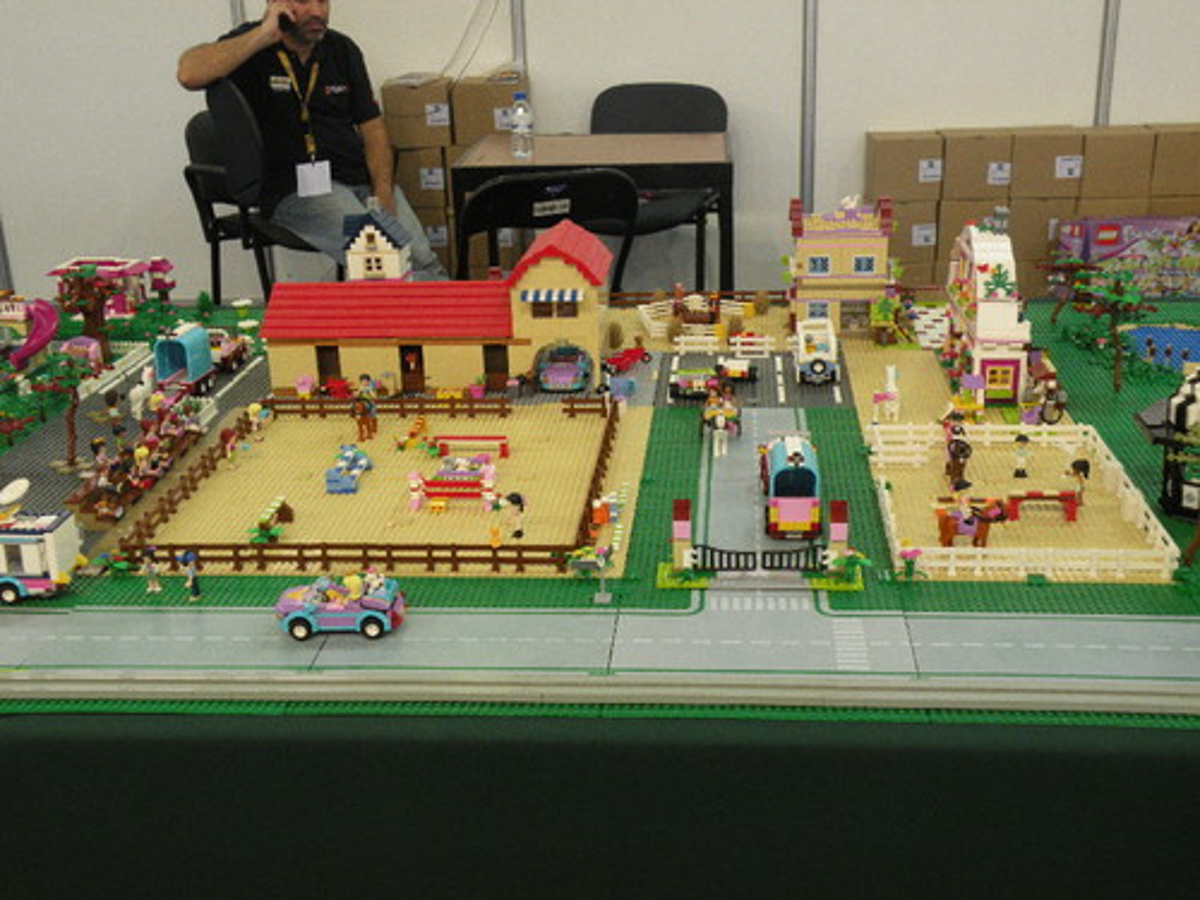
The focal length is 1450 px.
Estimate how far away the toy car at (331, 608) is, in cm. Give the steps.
Opposite edges: (274, 610), (405, 607)
Real span ≈ 11.7 cm
Span in the image = √((405 − 274)² + (610 − 607)²) = 131 px
Depth = focal length × real span / span in the image = 1450 × 11.7 / 131 = 129.5 cm
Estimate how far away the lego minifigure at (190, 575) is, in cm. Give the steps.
Opposite edges: (187, 549), (196, 600)
Real span ≈ 4.9 cm
Span in the image = √((196 − 187)² + (600 − 549)²) = 52 px
Depth = focal length × real span / span in the image = 1450 × 4.9 / 52 = 136.6 cm
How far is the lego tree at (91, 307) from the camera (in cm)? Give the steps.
Opposite edges: (57, 285), (111, 352)
Real span ≈ 12.7 cm
Span in the image = √((111 − 57)² + (352 − 285)²) = 86 px
Depth = focal length × real span / span in the image = 1450 × 12.7 / 86 = 214.1 cm
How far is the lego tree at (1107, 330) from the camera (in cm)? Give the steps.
Opposite edges: (1115, 270), (1115, 392)
Real span ≈ 15.5 cm
Span in the image = 392 − 270 = 122 px
Depth = focal length × real span / span in the image = 1450 × 15.5 / 122 = 184.2 cm
